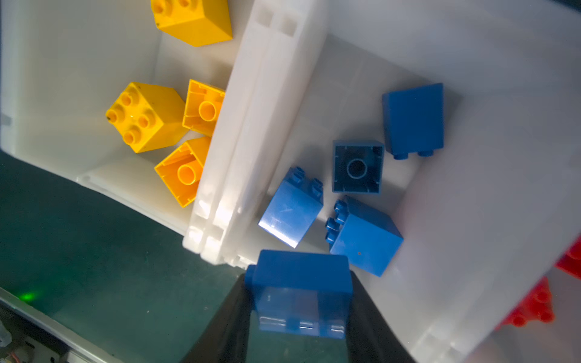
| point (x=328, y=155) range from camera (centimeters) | 16.0 |
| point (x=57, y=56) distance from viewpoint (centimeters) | 10.1 |
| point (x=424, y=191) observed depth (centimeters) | 14.7 |
